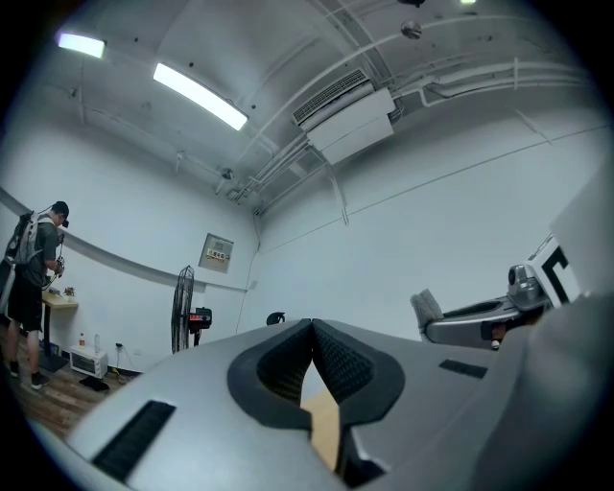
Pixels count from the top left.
How far does the camera sit from the spot at <235, 231>? (in feet) Return JSON. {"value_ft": 7.8}
what depth is the spot at <189, 147> at
(in feet) Return JSON. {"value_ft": 5.1}
Guess how far the spot at <223, 131> is from the lens. (in feet) Return JSON. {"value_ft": 5.0}
I need to know if the spot at <312, 133> is closer than 2.6 feet to the camera. Return JSON. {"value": false}
